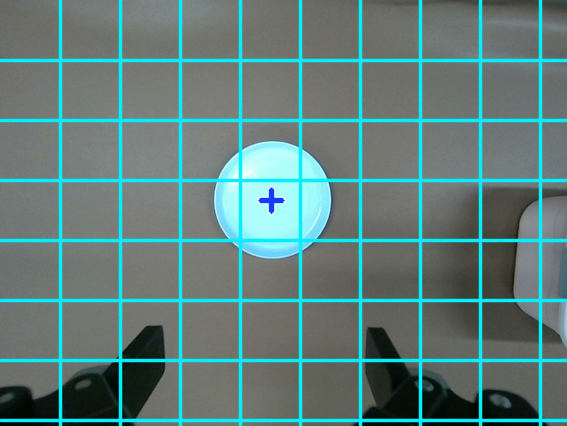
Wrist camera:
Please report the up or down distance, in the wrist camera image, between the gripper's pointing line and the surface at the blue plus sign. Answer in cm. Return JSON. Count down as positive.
{"down_cm": -5.4}

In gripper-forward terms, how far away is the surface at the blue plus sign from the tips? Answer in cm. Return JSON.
{"result_cm": 40.0}

